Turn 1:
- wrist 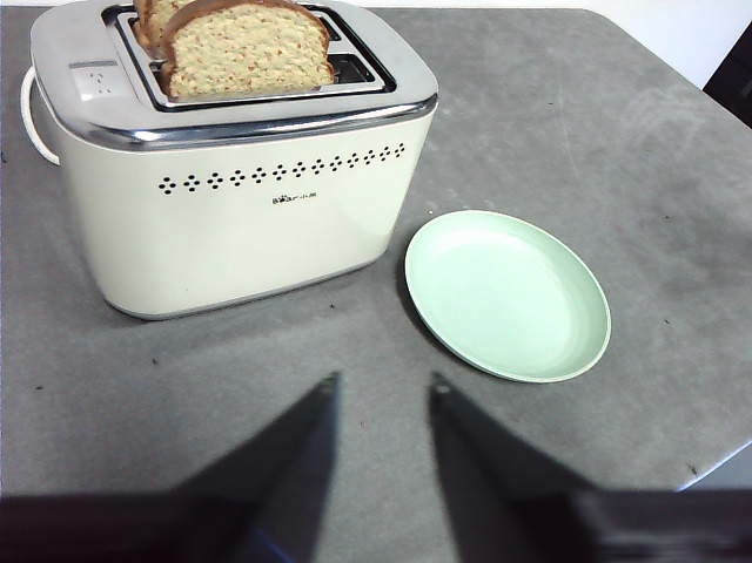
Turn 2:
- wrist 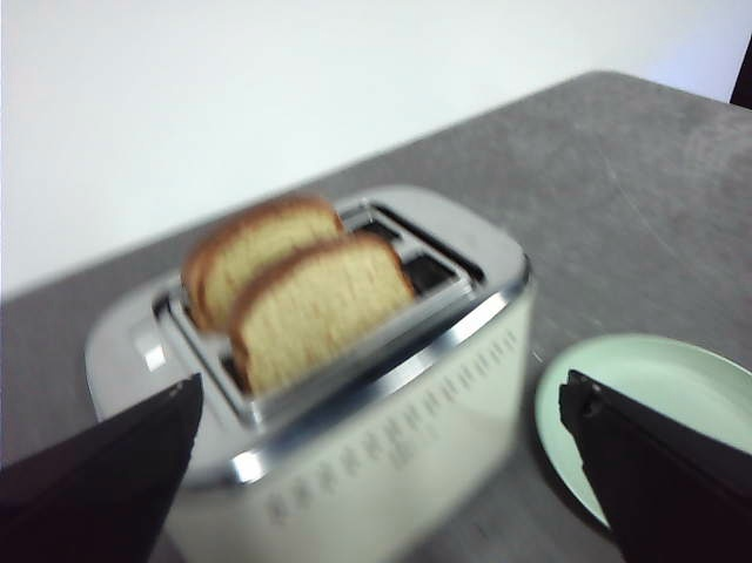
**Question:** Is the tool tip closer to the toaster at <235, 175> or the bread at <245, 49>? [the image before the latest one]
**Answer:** The toaster.

